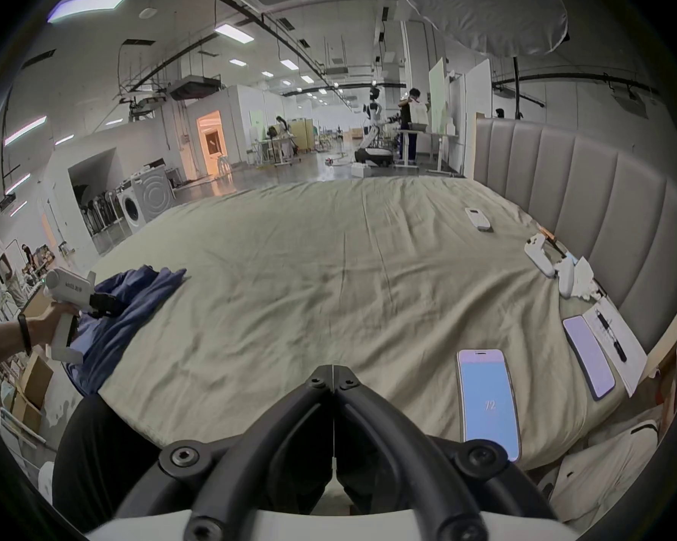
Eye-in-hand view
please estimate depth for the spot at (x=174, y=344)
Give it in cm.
approximately 27.0 centimetres
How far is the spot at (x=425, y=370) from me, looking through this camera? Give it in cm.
approximately 22.7 centimetres
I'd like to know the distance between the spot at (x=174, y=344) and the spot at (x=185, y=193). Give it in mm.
approximately 6023 millimetres
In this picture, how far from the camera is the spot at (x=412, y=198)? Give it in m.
approximately 0.706 metres
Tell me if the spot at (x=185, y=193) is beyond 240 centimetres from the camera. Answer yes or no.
yes
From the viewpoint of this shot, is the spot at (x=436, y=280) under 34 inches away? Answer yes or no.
yes
